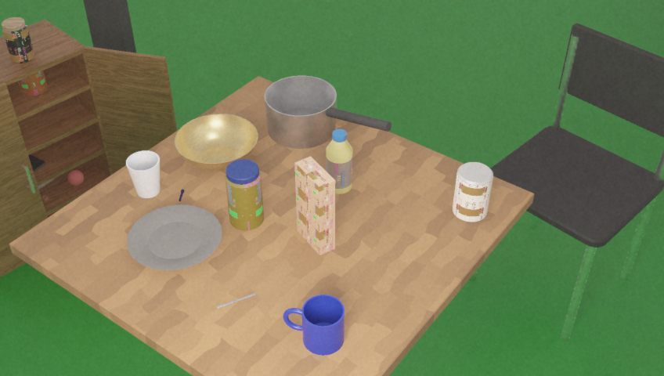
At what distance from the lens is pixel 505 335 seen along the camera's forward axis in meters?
2.658

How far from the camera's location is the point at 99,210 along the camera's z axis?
68.19 inches

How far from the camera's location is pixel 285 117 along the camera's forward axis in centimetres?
184.4

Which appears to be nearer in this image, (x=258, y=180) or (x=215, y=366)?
(x=215, y=366)

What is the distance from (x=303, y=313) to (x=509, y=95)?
100.65 inches

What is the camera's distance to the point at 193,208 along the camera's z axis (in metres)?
1.715

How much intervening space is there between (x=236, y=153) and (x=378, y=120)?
0.347 meters

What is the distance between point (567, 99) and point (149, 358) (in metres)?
2.216

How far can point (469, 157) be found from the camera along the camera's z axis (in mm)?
3374

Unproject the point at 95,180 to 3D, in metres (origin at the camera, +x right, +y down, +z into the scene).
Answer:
(-0.886, -0.028, 3.017)

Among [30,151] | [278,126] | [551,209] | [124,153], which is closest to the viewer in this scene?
[278,126]

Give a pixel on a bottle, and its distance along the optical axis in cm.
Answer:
(340,161), 171.4 cm

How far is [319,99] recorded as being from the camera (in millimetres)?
1987

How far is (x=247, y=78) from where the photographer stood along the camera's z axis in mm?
3831

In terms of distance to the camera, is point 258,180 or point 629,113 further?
point 629,113

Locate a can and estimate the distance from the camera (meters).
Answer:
[472,191], 1.645 meters

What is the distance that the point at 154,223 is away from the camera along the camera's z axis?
168.8cm

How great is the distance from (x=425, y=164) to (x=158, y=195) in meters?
0.605

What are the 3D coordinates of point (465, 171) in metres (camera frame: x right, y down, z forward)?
(0.275, -0.035, 1.660)
